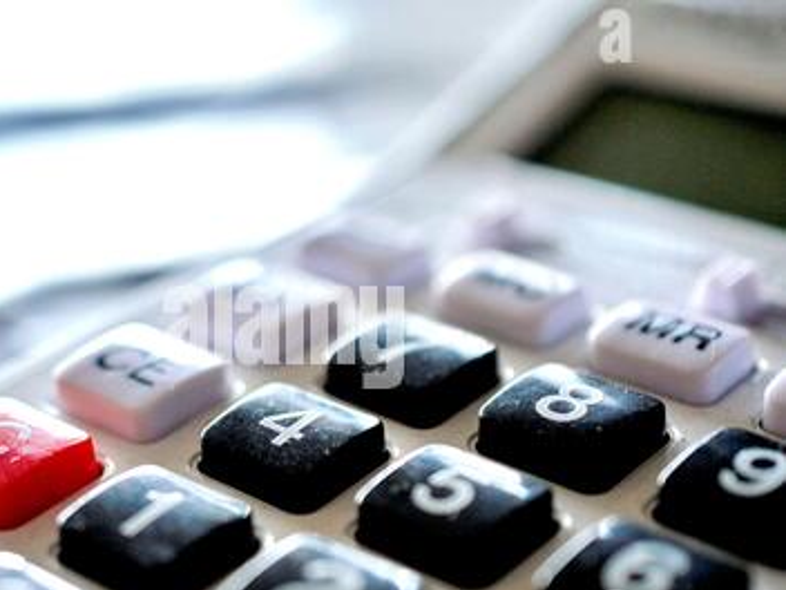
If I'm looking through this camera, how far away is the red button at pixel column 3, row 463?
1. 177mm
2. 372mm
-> 1. 177mm
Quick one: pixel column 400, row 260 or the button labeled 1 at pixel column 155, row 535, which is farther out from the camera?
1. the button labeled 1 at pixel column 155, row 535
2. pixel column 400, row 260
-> 2. pixel column 400, row 260
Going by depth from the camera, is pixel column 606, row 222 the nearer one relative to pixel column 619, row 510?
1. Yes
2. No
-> 2. No
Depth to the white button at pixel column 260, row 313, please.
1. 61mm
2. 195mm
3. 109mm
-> 2. 195mm
